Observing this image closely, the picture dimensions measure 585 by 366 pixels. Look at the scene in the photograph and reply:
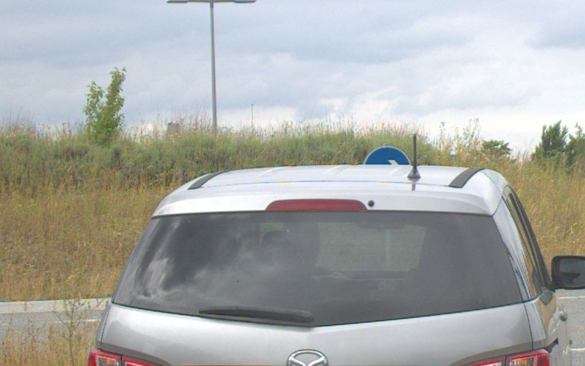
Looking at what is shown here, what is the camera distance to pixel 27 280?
24286mm

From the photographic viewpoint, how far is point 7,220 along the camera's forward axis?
28.0 metres

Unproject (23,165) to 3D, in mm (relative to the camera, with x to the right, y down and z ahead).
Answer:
(-3796, -242, 30287)

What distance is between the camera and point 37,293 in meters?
23.7

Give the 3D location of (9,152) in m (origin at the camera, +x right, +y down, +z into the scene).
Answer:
(-4.06, -0.43, 30.73)

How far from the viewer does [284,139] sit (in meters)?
31.9

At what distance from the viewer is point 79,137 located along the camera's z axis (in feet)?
102

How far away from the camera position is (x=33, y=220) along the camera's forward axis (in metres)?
27.6

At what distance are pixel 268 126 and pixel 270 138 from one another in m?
4.88

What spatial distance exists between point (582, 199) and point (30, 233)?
8273mm

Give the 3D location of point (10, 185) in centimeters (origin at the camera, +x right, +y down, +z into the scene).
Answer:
(-395, 4, 2997)

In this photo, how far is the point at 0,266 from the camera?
2567 cm

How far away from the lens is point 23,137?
31.1m

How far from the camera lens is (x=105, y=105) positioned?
3384 centimetres

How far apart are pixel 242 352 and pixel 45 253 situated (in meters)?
19.2
